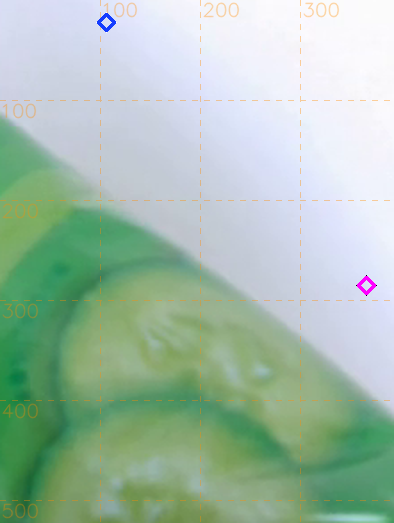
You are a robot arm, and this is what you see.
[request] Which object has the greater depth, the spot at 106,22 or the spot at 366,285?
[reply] the spot at 106,22
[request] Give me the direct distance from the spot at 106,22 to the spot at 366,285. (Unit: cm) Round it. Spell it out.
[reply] fourteen centimetres
